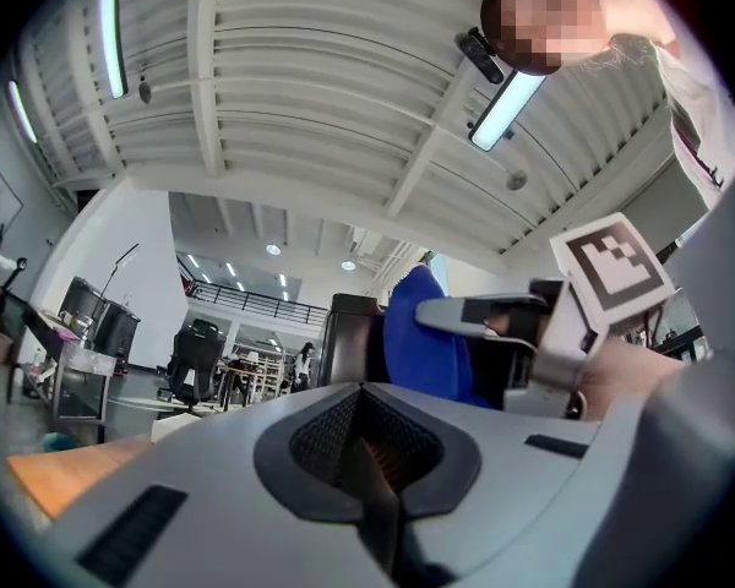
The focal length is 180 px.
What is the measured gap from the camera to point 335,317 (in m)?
0.254

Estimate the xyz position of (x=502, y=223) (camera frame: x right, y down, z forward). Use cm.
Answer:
(178.7, -92.2, 205.7)

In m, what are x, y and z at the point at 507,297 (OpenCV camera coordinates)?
(0.100, 0.002, 0.115)

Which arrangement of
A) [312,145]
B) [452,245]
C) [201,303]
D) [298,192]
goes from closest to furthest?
[312,145] → [298,192] → [452,245] → [201,303]

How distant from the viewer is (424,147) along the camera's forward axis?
1.223 m

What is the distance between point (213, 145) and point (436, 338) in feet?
7.626

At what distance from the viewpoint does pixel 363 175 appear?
1.709 metres

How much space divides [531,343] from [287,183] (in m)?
2.212

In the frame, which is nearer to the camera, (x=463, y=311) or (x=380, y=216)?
(x=463, y=311)

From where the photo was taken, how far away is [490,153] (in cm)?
132.8

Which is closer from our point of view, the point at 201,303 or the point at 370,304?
the point at 370,304

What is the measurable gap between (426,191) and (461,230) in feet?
2.623

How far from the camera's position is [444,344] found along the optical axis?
161 mm

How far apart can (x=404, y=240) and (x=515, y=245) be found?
5.814 ft

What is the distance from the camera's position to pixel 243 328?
16.979 ft

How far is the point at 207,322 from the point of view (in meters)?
1.588

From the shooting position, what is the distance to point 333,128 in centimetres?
127.0

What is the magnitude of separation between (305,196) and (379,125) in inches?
38.49

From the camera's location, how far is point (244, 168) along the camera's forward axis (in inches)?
61.49

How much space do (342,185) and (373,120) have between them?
744 mm

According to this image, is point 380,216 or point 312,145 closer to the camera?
point 312,145

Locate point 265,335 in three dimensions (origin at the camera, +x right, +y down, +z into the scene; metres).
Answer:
(-3.255, 1.322, 5.374)

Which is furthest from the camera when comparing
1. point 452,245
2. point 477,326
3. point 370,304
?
point 452,245
